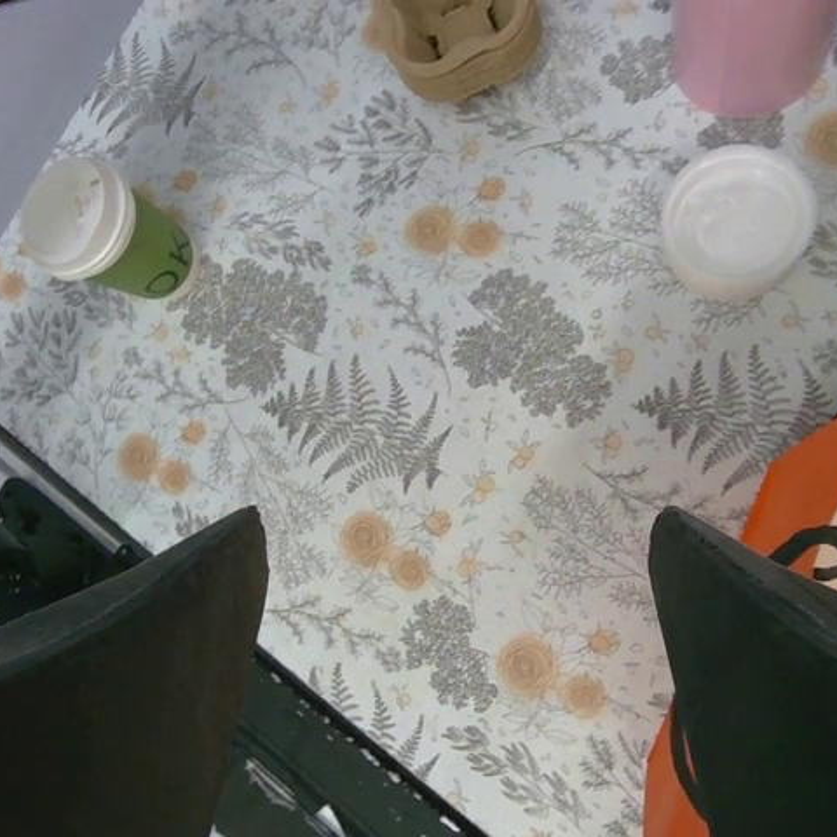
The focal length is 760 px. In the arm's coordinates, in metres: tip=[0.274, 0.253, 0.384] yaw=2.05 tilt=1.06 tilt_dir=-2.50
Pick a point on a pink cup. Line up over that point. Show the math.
Pink cup: at (748, 42)
Where the gripper would land: (619, 541)
Error right in the picture ≈ 0.095 m
Error up in the picture ≈ 0.292 m
Picture right, in the arm's axes = (cos(yaw), sin(yaw)) = (cos(2.05), sin(2.05)) = (-0.461, 0.887)
Picture up, in the arm's axes = (-sin(yaw), cos(yaw)) = (-0.887, -0.461)
Move = error right × picture right + error up × picture up = 0.095 × (-0.461, 0.887) + 0.292 × (-0.887, -0.461) = (-0.303, -0.050) m
Target = tip + move = (0.274, 0.253) + (-0.303, -0.050) = (-0.029, 0.203) m
Length of the move = √((-0.303)² + (-0.050)²) = 0.307 m
Lined up already (within 0.02 m)? 0.307 ≥ 0.02, so no
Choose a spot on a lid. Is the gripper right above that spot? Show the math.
Lid: at (743, 201)
Where the gripper would land: (619, 541)
Error right in the picture ≈ 0.090 m
Error up in the picture ≈ 0.212 m
Picture right, in the arm's axes = (cos(yaw), sin(yaw)) = (cos(2.05), sin(2.05)) = (-0.461, 0.887)
Picture up, in the arm's axes = (-sin(yaw), cos(yaw)) = (-0.887, -0.461)
Move = error right × picture right + error up × picture up = 0.090 × (-0.461, 0.887) + 0.212 × (-0.887, -0.461) = (-0.230, -0.018) m
Target = tip + move = (0.274, 0.253) + (-0.230, -0.018) = (0.044, 0.235) m
Length of the move = √((-0.230)² + (-0.018)²) = 0.231 m
Lined up (within 0.02 m)? 0.231 ≥ 0.02, so no
